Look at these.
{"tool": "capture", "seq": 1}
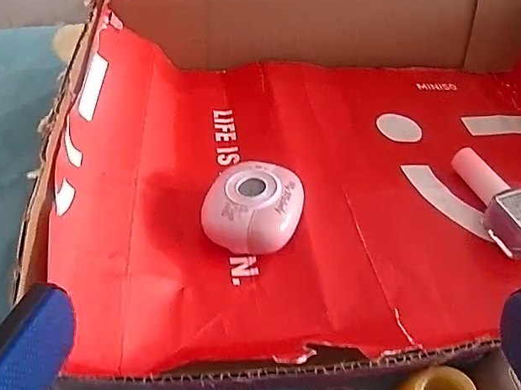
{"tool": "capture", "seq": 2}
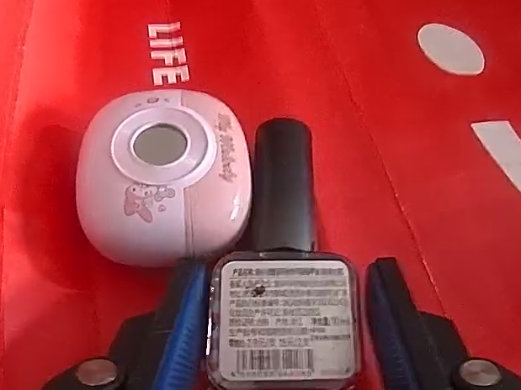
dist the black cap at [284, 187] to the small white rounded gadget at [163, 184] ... 0.03 m
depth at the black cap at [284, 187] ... 0.13 m
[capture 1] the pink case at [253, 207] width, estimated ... 0.05 m
